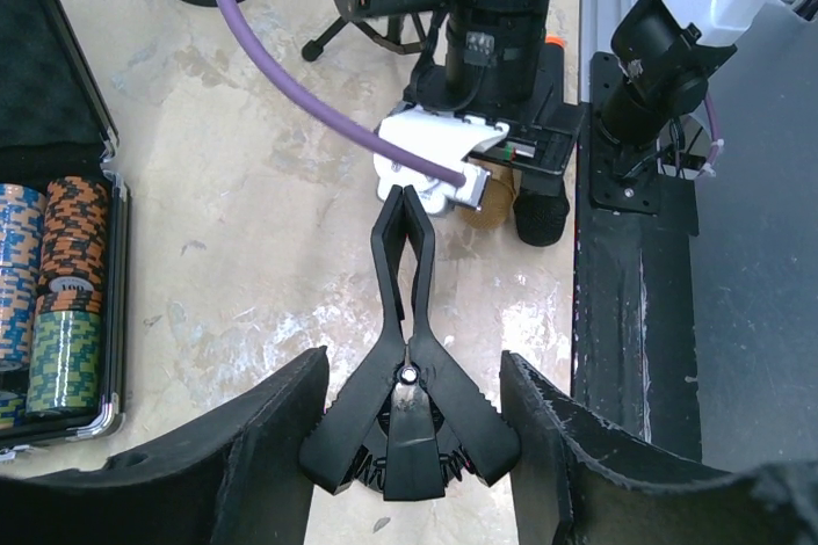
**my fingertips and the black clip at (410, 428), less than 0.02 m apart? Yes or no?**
No

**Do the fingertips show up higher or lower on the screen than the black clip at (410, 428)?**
Higher

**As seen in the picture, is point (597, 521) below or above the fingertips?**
Below

